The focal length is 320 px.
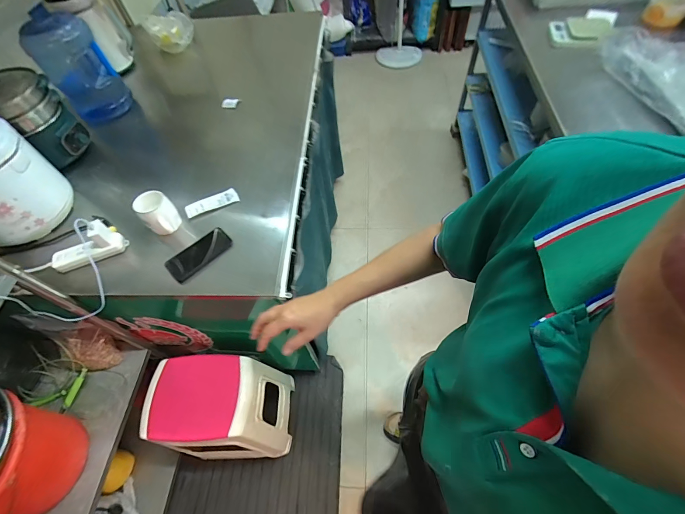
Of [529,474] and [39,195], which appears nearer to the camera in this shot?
[529,474]

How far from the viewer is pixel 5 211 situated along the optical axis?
0.815 m

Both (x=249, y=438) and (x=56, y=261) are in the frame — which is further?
(x=249, y=438)

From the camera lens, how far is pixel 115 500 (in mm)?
1114

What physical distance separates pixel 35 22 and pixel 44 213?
0.677m

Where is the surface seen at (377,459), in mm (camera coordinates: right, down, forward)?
(136, 794, 1268)

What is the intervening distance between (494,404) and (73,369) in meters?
1.334

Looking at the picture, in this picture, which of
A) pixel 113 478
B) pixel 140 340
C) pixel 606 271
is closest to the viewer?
pixel 606 271

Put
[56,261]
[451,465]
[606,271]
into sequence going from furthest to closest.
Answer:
[56,261], [451,465], [606,271]

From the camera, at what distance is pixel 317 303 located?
1.697 feet

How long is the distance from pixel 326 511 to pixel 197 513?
0.490 m

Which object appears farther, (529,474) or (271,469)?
(271,469)

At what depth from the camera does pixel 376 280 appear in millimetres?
501

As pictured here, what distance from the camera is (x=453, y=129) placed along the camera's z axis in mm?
2055

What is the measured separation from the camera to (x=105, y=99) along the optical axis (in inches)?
50.34

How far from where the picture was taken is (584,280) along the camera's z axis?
0.193m

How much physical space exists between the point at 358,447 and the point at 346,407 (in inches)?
6.11

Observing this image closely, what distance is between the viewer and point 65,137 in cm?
107.0

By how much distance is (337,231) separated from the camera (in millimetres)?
1876

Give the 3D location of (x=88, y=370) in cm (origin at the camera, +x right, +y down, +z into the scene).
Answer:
(-81.5, 36.4, 103.5)

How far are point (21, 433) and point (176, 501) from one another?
29.03 inches

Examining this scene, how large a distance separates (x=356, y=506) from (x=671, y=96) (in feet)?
5.311

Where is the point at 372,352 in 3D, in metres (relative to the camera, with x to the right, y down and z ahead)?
(0.137, 0.433, 1.457)
